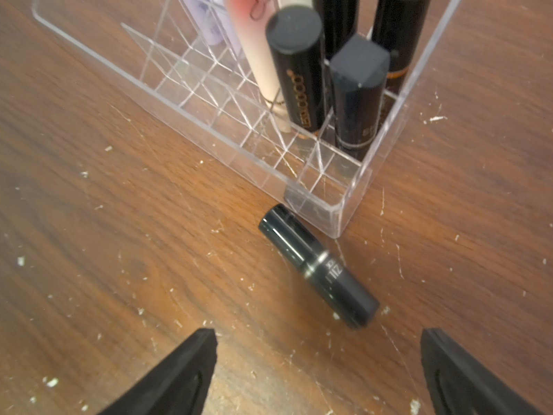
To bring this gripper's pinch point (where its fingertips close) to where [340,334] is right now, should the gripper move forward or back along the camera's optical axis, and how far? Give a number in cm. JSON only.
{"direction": "forward", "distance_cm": 3.7}

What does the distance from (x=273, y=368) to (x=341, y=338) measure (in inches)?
1.67

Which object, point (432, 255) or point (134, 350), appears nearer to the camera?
point (432, 255)

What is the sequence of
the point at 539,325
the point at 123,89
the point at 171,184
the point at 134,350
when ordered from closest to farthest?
1. the point at 539,325
2. the point at 134,350
3. the point at 171,184
4. the point at 123,89

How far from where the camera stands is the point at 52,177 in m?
0.20

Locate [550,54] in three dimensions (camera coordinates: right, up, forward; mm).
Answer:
(204, 107, 146)

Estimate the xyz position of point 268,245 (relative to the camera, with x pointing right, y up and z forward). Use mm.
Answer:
(-4, -23, 153)

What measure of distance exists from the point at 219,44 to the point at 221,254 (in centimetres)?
16.5

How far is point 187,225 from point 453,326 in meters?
0.18

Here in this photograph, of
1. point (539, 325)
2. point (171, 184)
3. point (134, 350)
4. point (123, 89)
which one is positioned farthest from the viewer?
point (123, 89)

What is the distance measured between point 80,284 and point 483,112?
0.30 m

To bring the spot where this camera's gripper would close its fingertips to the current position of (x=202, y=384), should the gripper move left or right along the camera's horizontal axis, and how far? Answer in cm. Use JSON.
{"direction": "left", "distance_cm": 4.0}

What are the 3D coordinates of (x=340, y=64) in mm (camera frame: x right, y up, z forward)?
(25, 52, 87)

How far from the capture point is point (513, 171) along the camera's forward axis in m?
0.13

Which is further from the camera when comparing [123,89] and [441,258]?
[123,89]

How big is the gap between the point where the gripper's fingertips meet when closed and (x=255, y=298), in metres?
0.06

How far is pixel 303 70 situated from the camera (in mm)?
94

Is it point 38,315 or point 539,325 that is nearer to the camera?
point 539,325

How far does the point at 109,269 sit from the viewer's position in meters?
0.17

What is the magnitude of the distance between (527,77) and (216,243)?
248 mm

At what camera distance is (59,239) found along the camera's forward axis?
0.19 meters

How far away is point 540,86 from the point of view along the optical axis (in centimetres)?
14.1

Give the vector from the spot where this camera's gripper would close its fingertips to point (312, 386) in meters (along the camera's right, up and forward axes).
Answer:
(0.007, -0.043, 0.033)

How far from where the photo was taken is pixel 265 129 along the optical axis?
175 millimetres

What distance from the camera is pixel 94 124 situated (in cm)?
21.1

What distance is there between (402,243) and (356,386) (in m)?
0.08

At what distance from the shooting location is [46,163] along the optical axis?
208 millimetres
